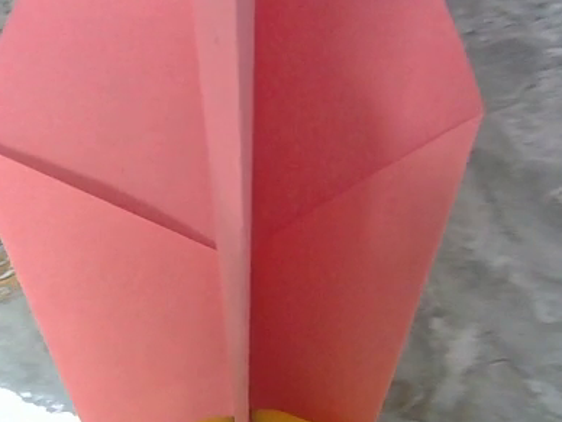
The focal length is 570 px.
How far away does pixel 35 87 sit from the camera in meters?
0.090

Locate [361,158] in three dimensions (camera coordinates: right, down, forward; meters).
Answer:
(0.013, -0.008, 0.091)

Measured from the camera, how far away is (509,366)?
108mm

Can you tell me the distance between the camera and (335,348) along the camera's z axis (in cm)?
9.6

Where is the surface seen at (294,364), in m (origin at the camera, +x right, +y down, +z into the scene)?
(0.002, 0.026, 0.095)

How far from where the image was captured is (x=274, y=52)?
8.8cm

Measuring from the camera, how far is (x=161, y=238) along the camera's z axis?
0.092m

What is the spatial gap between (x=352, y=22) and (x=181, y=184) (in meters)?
0.037

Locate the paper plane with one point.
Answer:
(235, 168)

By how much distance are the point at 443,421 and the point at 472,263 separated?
31 mm

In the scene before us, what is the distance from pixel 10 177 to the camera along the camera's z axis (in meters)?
0.090

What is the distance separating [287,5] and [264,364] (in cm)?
5.7

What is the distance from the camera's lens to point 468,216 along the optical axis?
107mm

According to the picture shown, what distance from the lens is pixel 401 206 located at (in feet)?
0.308
